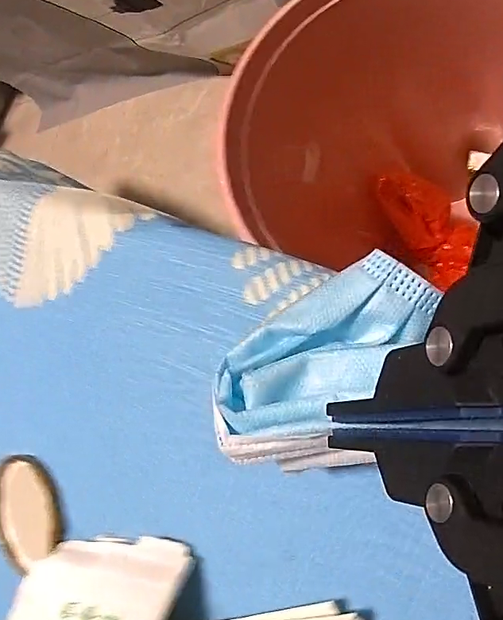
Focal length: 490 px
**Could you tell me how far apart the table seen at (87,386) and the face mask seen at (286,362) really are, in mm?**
151 millimetres

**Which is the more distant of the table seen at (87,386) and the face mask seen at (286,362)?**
the table

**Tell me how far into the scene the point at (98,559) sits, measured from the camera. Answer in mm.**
197 millimetres

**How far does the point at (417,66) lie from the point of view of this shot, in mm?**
316 millimetres

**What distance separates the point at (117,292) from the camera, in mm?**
244 millimetres

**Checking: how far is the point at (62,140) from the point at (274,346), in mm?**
934 millimetres

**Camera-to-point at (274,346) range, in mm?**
140 millimetres

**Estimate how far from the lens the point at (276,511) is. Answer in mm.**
176 millimetres

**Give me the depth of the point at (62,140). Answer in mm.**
908 millimetres

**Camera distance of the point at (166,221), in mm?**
242 millimetres

